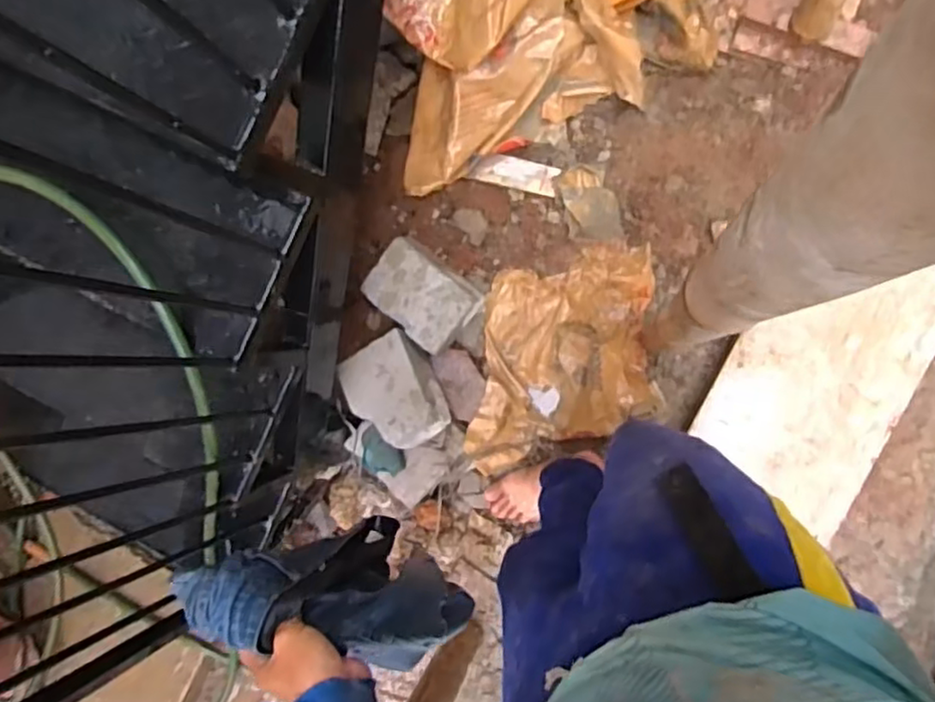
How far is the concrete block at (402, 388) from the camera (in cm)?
129.9
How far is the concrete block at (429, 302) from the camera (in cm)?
131.2
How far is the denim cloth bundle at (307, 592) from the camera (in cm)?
69.6
